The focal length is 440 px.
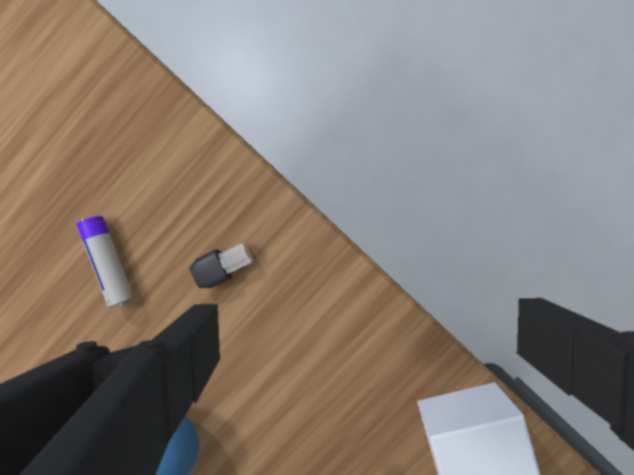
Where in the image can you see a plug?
(219, 265)

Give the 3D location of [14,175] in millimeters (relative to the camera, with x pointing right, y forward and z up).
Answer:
(-178, 256, 37)

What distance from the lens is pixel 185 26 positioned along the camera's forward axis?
1.082 meters

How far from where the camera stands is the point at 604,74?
0.999 metres

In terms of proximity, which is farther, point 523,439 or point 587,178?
point 587,178

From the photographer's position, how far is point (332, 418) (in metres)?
0.243

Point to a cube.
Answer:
(478, 433)

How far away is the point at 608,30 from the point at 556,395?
854 mm

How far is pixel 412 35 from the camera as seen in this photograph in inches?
40.72

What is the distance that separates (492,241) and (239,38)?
78.6 centimetres

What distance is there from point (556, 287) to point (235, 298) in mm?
989

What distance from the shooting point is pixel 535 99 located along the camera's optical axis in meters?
1.014

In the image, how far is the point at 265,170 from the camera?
0.243m

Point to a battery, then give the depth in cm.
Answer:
(105, 260), 23.8 cm

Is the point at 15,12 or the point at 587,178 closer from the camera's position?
the point at 15,12

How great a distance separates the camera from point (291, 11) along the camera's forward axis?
105.8 cm

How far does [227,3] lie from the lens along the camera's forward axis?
3.513ft

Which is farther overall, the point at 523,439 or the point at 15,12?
the point at 15,12

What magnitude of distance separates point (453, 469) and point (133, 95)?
0.254m

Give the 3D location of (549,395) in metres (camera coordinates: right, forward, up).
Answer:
(0.549, 1.031, -0.374)
